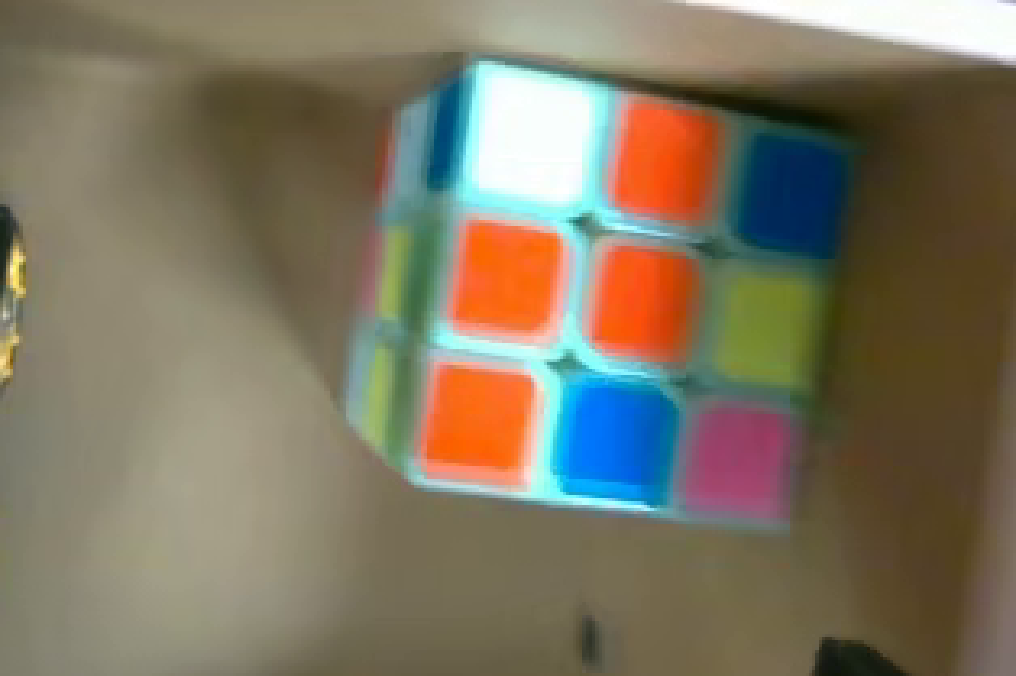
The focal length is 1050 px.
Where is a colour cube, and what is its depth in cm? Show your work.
Position in the image: (609, 231)
Edges: (560, 503), (631, 89)
Size in pixels = √((631 - 560)² + (503 - 89)²) = 420 px
Actual size ≈ 5.7 cm
Distance = focal length · actual size / size in pixels = 1050 · 5.7 / 420 = 14.2 cm
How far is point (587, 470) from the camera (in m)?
0.143
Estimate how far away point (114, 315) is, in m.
0.186
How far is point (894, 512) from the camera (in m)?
0.131
